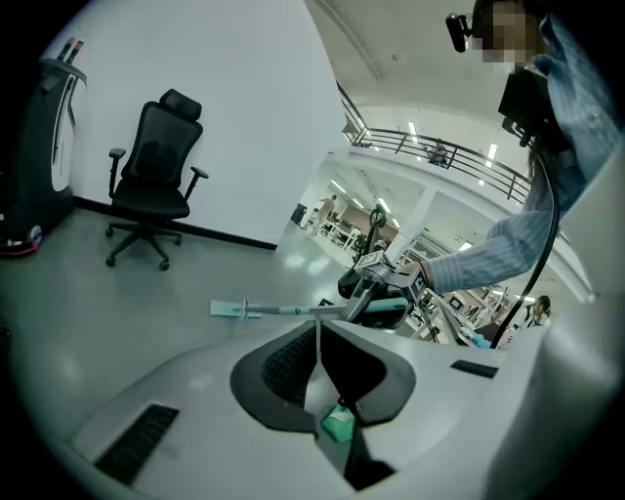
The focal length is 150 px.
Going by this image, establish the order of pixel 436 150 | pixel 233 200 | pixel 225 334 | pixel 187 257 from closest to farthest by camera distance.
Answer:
pixel 225 334 → pixel 187 257 → pixel 233 200 → pixel 436 150

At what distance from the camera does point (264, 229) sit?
1821 millimetres

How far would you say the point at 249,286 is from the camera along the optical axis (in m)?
1.210

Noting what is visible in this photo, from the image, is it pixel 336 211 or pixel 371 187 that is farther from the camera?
pixel 336 211

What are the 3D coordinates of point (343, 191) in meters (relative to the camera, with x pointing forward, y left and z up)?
(5.065, -1.004, 2.111)

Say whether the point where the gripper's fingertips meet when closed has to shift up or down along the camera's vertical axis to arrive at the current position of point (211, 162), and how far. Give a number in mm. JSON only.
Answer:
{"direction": "up", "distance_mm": 846}

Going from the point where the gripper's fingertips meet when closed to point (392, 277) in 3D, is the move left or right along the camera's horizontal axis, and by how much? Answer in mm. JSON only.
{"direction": "right", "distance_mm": 152}

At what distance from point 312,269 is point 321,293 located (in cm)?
58.2

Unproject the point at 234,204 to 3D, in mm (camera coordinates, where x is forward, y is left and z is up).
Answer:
(1416, 857, 486)

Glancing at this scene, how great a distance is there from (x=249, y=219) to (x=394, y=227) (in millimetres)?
4802

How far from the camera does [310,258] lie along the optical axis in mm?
2717

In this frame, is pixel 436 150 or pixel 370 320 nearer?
pixel 370 320

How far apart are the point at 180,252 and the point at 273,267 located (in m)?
1.012

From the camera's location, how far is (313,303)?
5.080 feet

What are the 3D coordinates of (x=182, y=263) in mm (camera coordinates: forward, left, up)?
(927, 1051, -103)

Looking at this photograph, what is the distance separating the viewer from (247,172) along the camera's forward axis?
4.259ft

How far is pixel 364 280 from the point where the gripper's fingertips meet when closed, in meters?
0.228

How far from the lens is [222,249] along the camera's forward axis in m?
1.425

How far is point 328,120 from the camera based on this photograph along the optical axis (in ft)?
4.517

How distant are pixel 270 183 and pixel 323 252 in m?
2.394

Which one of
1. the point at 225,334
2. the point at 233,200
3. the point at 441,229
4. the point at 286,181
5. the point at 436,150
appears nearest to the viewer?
the point at 225,334

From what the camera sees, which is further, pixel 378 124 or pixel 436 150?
pixel 378 124

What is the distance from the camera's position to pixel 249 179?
53.20 inches

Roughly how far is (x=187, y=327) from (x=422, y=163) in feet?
12.923

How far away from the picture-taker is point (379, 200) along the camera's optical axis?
186.81 inches

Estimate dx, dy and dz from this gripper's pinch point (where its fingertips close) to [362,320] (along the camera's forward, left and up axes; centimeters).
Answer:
(17.7, -9.2, -9.7)

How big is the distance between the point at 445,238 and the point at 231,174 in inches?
197.32
